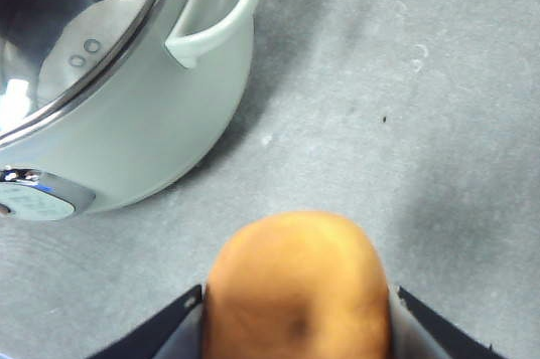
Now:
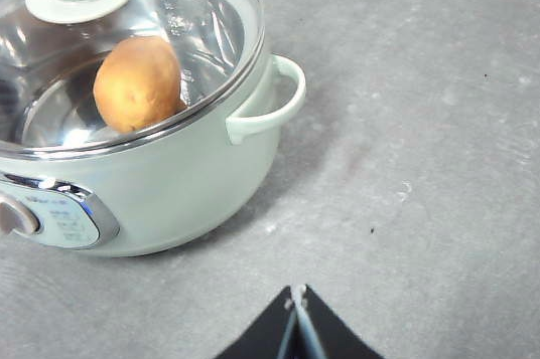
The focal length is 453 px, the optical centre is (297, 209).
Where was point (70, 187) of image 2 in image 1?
[16, 174]
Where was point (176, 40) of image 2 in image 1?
out of view
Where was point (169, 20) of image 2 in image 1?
out of view
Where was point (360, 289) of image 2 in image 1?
[378, 194]
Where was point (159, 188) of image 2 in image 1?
[116, 146]
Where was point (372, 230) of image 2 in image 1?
[384, 119]
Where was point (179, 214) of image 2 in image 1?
[154, 161]
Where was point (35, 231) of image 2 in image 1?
[9, 213]
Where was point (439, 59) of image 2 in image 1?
out of view
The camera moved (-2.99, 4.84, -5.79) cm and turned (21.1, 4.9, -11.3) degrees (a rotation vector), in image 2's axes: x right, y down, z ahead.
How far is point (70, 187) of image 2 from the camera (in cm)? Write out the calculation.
Match in image 1: (16, 174)
Lens distortion: small
Corrected for the turn = (16, 174) rotated by (-21.1, -4.9, 11.3) degrees = (-50, 282)
Disparity in x = -50 − 70 = -120 px
Pixels from centre = -50 − 297 = -347 px
Depth = (focal length × move right − pixels from centre × move ahead) ÷ disparity = (453 × (-2.99) − (-347) × (-5.79)) ÷ (-120) = (-1354.47 − 2009.13) ÷ (-120) = -3363.6 ÷ (-120) = 28.0 cm
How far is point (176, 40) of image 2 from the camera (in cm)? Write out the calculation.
Match in image 1: out of view, so can't triangulate
Estimated depth ≈ 40.4 cm
